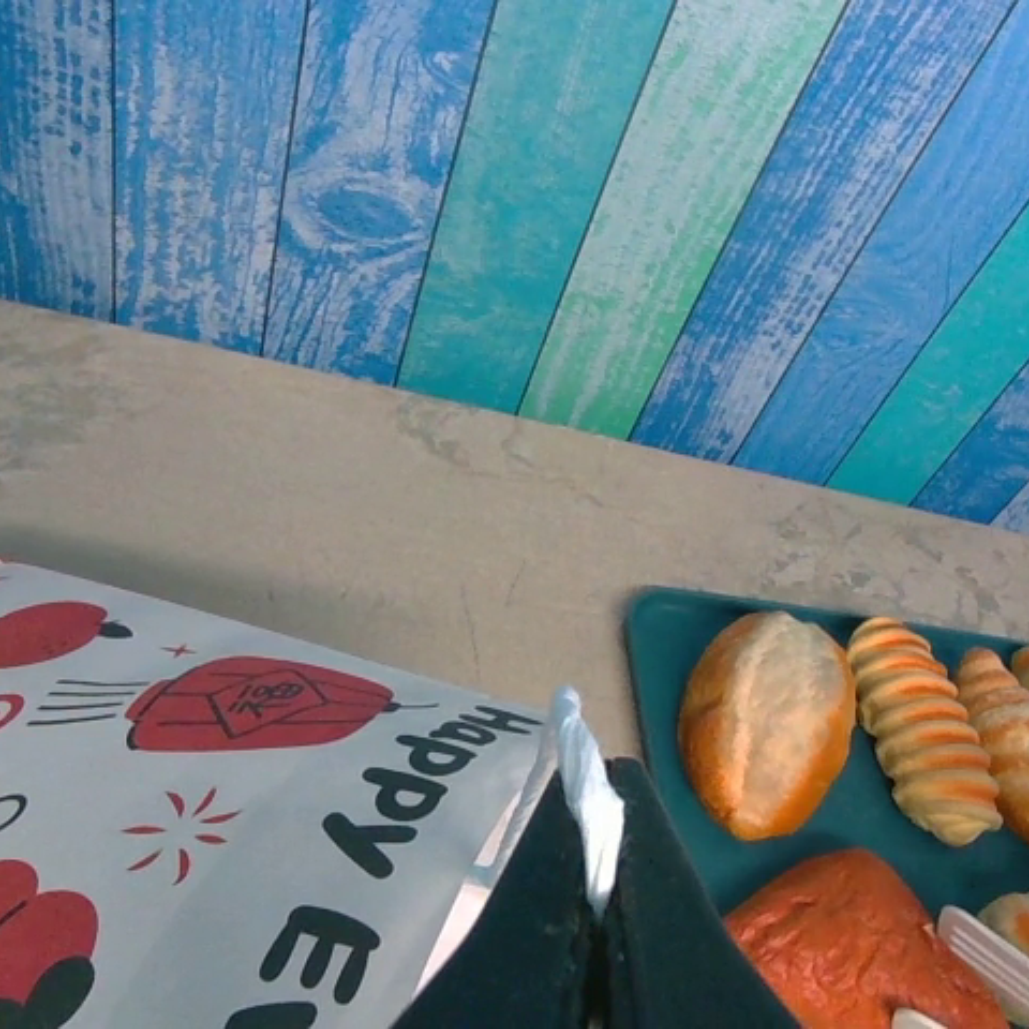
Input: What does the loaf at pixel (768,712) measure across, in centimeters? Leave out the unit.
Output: 9.2
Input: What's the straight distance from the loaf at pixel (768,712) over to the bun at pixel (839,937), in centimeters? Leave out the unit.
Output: 10.9
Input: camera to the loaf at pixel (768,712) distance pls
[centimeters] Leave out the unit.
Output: 43.7
